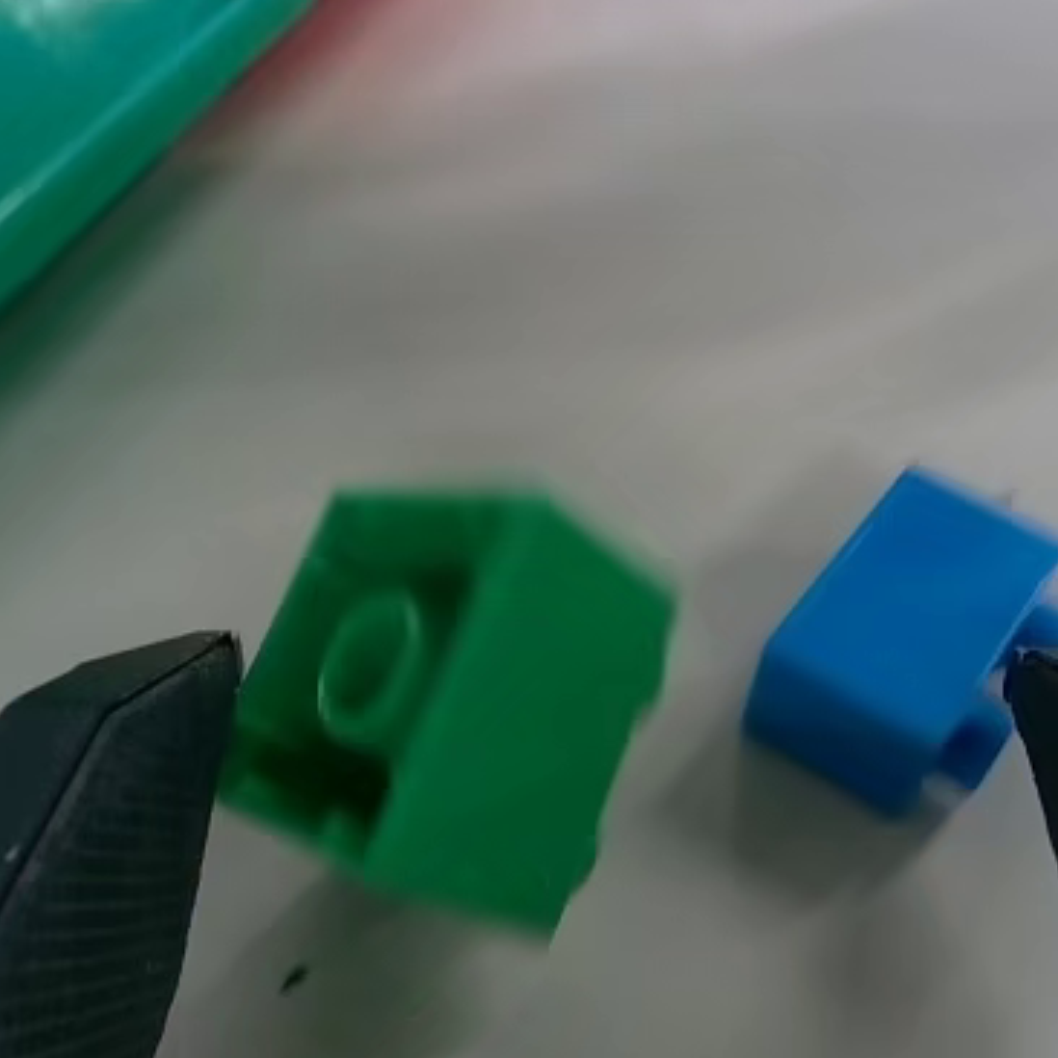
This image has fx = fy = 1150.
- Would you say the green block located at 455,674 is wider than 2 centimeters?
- yes
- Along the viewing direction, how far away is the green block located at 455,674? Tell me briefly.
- The camera is separated from the green block located at 455,674 by 9.2 centimeters.
